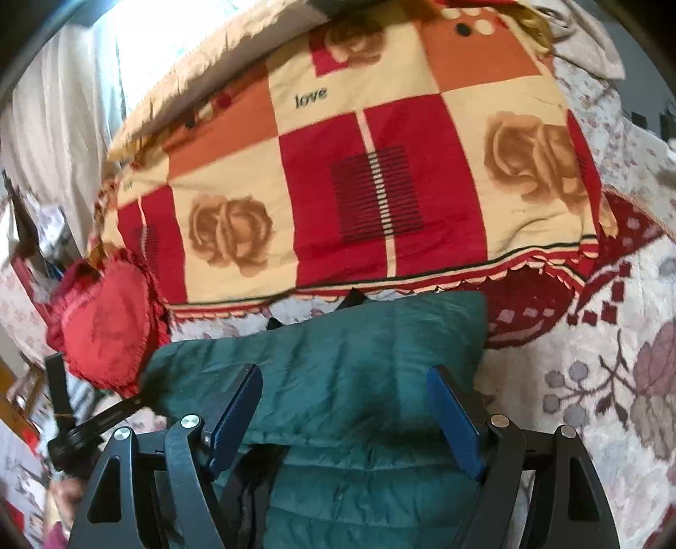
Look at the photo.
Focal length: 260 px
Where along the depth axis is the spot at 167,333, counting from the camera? approx. 52.4 centimeters
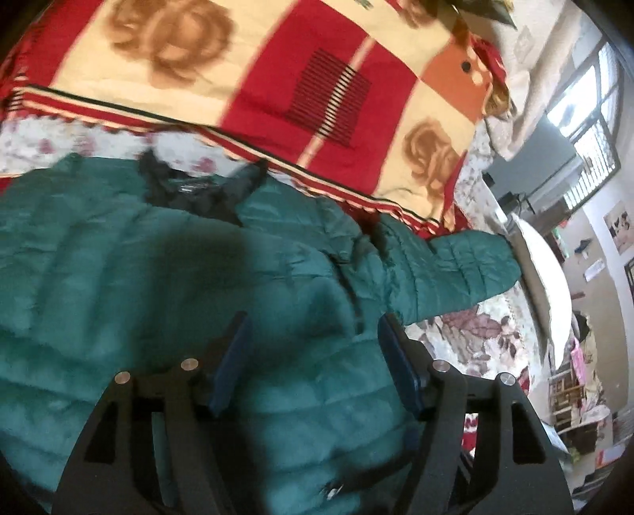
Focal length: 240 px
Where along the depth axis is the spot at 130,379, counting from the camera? approx. 6.0 centimeters
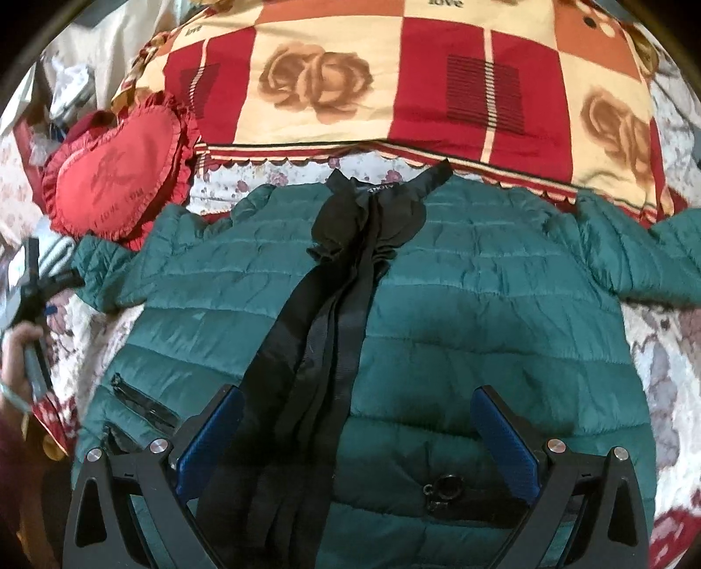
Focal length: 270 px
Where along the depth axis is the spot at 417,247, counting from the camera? approx. 21.5 centimeters
